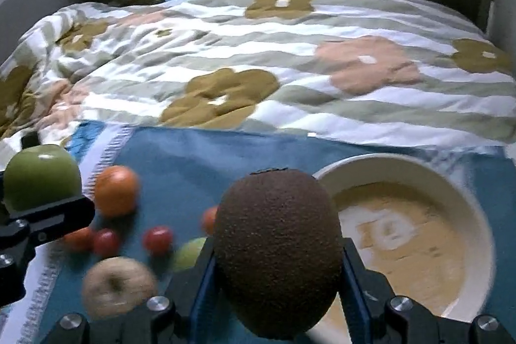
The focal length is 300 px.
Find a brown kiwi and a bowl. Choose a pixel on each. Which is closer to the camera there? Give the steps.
Brown kiwi: at (277, 240), depth: about 8.8 cm
Bowl: at (419, 229), depth: about 26.9 cm
Depths: 8.8 < 26.9
Closer: brown kiwi
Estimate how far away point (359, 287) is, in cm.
8.3
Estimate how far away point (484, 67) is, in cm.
68.8
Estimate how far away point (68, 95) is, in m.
0.856
